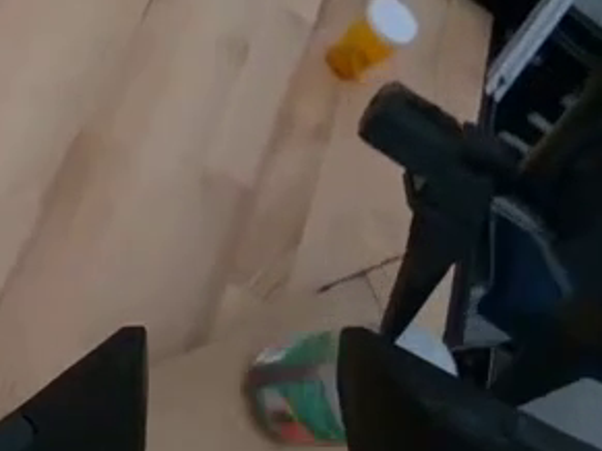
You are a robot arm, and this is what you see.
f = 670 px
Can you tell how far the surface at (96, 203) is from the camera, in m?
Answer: 0.440 m
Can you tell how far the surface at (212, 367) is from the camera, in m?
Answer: 0.401 m
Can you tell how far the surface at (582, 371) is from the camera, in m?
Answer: 0.291 m
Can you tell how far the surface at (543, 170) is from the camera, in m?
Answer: 0.267 m
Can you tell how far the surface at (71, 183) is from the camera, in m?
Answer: 0.435 m
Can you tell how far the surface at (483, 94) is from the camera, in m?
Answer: 0.721 m
